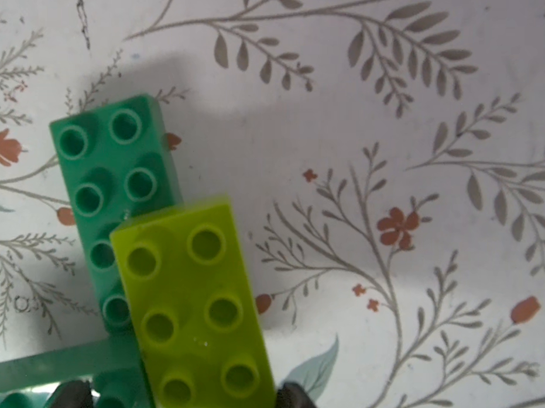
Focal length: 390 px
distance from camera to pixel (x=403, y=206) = 5.6 in
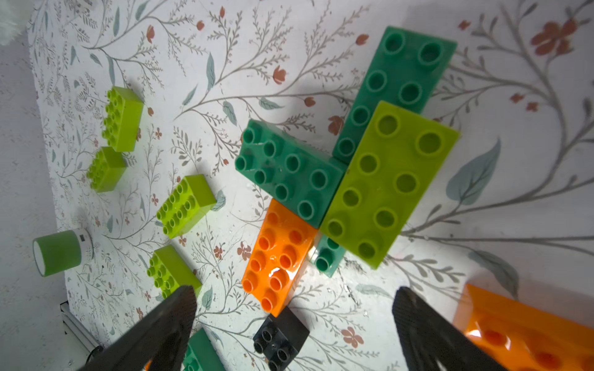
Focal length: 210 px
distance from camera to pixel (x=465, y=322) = 4.0 in
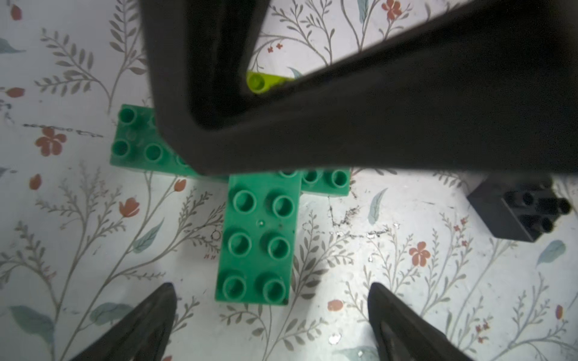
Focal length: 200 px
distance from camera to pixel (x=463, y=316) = 4.7 in
